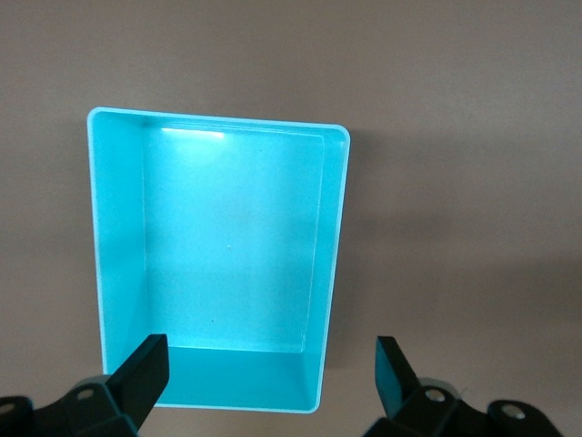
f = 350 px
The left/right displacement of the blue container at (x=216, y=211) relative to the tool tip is 8.7 centimetres left.
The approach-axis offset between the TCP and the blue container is 28.3 centimetres.
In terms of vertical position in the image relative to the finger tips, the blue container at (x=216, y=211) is further up.
